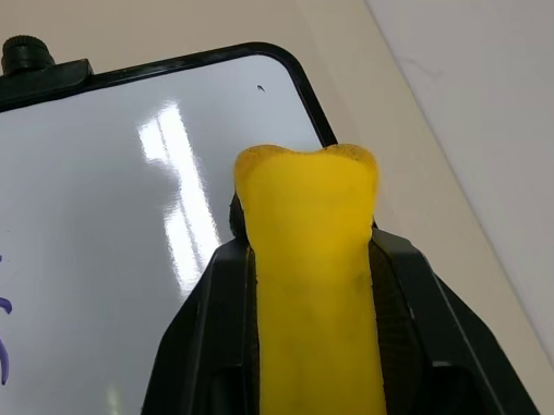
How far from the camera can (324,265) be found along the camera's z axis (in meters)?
0.08

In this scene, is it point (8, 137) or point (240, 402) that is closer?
point (240, 402)

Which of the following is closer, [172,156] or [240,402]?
[240,402]

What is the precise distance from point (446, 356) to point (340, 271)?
2.7 cm

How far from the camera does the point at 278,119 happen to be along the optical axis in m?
0.12

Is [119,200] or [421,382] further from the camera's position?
[119,200]

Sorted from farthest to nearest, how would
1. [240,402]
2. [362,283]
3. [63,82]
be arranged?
[63,82] > [362,283] > [240,402]

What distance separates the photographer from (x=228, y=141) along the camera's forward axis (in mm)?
120

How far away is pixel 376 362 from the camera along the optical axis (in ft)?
0.26

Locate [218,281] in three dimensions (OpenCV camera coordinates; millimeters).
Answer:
(-11, 14, 79)

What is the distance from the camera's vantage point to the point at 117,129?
4.60 inches

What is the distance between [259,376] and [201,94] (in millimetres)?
80

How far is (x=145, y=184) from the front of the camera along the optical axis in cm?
11.4

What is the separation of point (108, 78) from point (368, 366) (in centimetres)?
10.0

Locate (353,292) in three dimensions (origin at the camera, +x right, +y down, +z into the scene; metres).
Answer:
(0.015, 0.017, 0.085)

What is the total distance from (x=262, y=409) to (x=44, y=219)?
74 millimetres

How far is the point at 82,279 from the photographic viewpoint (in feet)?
0.34

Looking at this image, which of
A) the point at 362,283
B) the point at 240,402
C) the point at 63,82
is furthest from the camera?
the point at 63,82

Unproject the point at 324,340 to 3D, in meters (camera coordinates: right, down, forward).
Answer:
(0.009, 0.025, 0.079)

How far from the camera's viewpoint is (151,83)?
0.399ft

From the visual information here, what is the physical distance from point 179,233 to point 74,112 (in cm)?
4.5

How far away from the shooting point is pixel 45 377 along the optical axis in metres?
0.10

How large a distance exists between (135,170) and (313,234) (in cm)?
5.6
